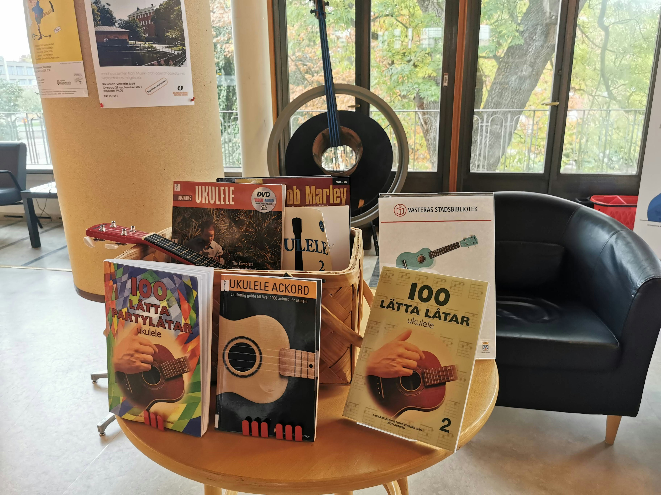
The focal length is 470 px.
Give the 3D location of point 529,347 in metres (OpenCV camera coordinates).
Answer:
(0.67, 0.34, 1.56)

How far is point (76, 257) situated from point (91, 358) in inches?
22.3

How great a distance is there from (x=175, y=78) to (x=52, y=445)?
1.43 meters

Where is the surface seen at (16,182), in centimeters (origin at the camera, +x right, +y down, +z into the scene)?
(-287, -59, 426)

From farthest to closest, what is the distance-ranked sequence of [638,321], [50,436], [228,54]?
[228,54]
[50,436]
[638,321]

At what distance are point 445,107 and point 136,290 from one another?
372 cm

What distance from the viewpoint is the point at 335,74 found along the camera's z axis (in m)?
4.08

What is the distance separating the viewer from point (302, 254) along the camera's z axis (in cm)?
91

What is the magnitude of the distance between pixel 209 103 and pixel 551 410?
175cm

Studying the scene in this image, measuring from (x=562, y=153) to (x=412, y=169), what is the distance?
1.24 metres

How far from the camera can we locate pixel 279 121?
113 inches

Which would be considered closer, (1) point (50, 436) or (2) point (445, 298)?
(2) point (445, 298)

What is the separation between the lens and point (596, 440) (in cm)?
167

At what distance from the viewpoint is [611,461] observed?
157 centimetres

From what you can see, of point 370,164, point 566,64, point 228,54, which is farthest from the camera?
point 228,54

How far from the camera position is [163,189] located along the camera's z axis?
191 centimetres

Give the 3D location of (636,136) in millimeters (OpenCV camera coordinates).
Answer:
(2505, -911, 3809)

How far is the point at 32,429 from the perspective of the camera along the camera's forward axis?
1.79 metres

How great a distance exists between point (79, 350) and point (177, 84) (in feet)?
4.77

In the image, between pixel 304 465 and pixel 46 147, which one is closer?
pixel 304 465

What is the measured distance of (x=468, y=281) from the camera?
72 cm

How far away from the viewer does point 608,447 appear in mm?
1644

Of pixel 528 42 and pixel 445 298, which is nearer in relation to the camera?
pixel 445 298
